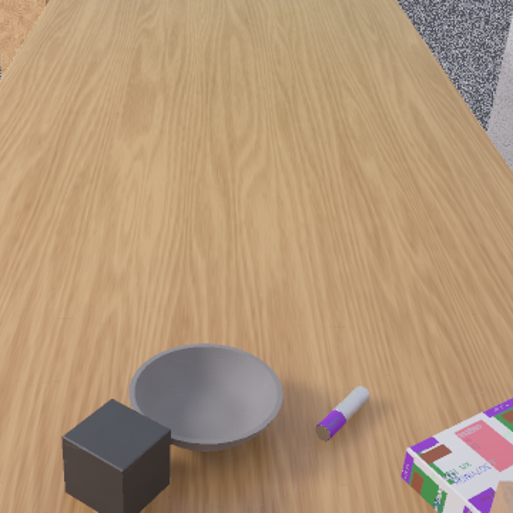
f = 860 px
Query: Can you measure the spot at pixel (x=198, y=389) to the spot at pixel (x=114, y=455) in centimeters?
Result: 10.3 cm.
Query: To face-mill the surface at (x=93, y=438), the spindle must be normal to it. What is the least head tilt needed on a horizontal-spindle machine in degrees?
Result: 90°.
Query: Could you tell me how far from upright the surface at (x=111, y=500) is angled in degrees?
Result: 0°.
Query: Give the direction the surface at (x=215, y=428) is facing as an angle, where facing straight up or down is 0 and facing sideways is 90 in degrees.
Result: 0°.
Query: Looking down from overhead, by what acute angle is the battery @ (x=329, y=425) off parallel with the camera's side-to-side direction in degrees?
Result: 54°.
